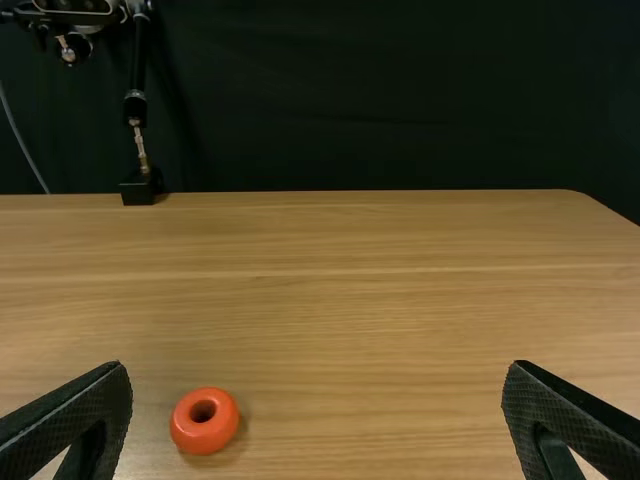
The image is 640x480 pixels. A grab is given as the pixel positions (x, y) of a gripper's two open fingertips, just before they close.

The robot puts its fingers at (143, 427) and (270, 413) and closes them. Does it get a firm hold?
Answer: Yes

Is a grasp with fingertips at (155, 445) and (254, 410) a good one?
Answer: Yes

